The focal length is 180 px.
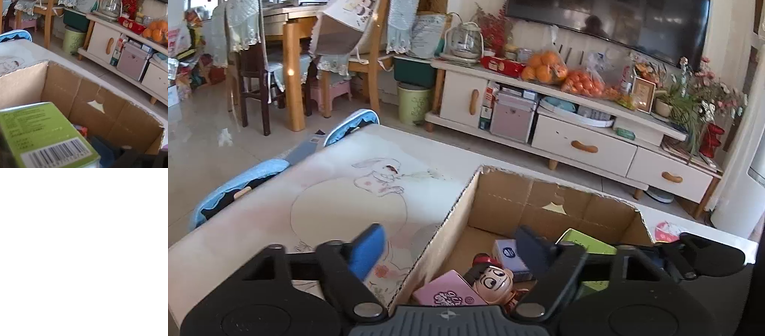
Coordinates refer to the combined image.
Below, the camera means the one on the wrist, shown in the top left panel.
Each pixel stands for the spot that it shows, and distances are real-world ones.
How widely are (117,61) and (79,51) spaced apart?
36.8cm

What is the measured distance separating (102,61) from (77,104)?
1161 millimetres

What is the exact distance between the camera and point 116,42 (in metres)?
1.30

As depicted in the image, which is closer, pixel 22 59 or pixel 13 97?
pixel 13 97

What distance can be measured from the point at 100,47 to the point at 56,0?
1.739 ft

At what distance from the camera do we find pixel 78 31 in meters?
1.51

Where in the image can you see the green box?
(44,138)

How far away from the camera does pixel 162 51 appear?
110.0 cm

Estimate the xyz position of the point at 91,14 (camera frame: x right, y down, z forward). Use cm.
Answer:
(7.9, -56.0, 137.3)

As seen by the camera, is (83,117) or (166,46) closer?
(83,117)

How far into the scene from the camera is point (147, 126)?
228 mm

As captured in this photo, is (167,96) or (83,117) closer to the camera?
(83,117)

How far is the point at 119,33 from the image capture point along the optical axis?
4.149 feet

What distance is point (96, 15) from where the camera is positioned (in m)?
1.38

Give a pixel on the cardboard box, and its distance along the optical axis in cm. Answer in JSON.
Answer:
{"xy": [104, 100], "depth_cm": 26.4}

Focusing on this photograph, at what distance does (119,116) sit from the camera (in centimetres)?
25.4

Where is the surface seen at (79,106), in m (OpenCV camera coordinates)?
(-0.007, 0.035, 0.288)

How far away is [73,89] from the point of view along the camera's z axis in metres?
0.28

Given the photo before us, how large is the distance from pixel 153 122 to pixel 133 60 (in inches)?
42.52
